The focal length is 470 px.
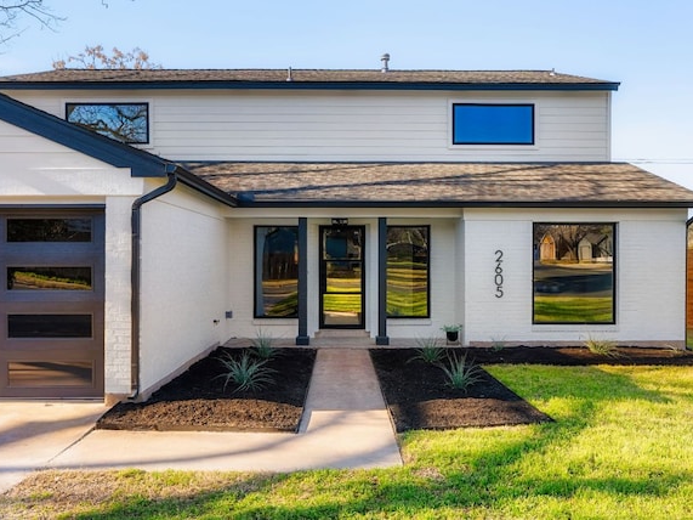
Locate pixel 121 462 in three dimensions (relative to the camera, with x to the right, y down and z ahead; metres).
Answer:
(-2.02, 1.82, 4.21)

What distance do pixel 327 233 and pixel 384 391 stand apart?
4844mm

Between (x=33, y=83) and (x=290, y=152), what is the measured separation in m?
6.14

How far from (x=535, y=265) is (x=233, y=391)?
6427 mm

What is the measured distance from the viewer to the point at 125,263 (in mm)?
5766

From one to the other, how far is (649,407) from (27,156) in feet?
26.7

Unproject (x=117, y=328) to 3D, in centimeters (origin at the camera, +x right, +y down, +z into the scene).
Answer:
(-282, 84, 575)

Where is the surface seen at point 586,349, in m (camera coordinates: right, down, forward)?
(4.65, 1.73, 9.04)

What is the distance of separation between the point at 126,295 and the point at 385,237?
5.30m

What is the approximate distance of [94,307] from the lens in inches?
235

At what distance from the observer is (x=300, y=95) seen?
11272 millimetres

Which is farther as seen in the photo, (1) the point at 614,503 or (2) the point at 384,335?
(2) the point at 384,335

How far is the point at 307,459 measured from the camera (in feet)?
14.0

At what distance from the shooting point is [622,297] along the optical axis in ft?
30.8

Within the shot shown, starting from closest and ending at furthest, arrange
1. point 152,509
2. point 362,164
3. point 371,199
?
1. point 152,509
2. point 371,199
3. point 362,164

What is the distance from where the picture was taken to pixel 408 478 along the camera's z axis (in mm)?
3856

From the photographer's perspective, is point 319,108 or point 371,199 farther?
point 319,108

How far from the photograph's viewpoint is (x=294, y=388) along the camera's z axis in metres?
6.57

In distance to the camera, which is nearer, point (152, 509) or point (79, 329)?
point (152, 509)

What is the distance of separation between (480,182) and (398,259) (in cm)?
235

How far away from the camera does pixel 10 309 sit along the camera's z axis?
19.5 ft

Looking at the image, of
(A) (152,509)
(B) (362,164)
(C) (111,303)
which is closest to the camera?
(A) (152,509)

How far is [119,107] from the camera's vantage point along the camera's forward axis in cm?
1117
